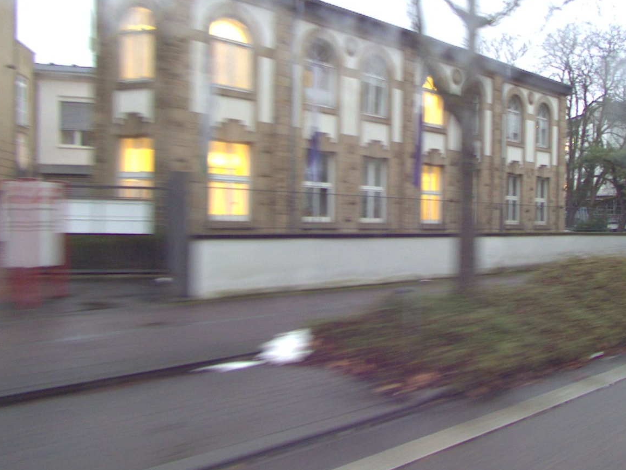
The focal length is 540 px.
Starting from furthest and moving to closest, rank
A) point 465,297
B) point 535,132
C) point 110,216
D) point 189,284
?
1. point 535,132
2. point 110,216
3. point 189,284
4. point 465,297

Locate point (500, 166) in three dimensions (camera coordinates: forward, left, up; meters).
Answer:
(23.04, -8.27, 2.90)

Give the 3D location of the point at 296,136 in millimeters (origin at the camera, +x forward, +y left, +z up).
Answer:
(17063, 502, 2986)

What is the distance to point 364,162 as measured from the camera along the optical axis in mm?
19509

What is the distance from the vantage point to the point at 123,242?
1169cm

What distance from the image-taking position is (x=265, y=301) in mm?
9018

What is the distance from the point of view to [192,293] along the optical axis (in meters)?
9.13

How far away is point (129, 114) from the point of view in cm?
1521

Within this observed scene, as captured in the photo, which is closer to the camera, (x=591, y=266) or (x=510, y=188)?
(x=591, y=266)

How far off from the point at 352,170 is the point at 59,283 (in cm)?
1044

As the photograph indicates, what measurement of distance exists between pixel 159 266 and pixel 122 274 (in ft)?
2.45

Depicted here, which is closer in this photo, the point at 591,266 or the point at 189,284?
the point at 591,266

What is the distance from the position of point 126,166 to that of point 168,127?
7.34 ft

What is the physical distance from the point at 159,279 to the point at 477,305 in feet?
21.7

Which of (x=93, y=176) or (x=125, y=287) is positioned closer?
(x=125, y=287)

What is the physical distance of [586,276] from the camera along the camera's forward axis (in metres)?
8.13

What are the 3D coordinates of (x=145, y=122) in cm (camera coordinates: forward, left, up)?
(1507, 450, 293)

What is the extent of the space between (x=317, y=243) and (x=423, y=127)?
478cm

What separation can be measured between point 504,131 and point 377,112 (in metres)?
7.34

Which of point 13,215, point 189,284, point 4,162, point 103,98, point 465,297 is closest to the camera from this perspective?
point 465,297

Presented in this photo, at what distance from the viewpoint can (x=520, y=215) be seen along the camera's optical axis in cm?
2450

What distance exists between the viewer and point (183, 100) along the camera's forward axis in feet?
48.5

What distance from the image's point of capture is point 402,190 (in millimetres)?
19689
